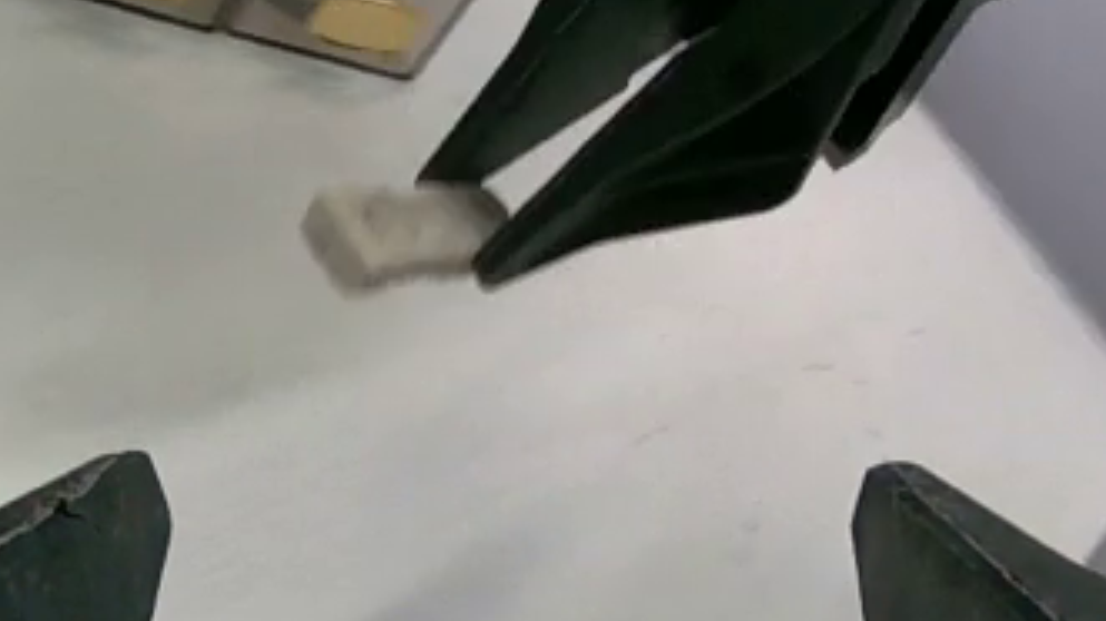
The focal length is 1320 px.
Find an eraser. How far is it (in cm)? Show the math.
Location: (369, 235)
Opposite edges: (403, 192), (406, 279)
Apparent span = sqrt((406 - 403)^2 + (279 - 192)^2) = 87 px
Physical span: about 2.0 cm
Depth = focal length * physical span / apparent span = 1320 * 2.0 / 87 = 30.3 cm
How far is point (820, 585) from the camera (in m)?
0.497
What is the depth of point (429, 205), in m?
0.298
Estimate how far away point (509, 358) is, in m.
0.472
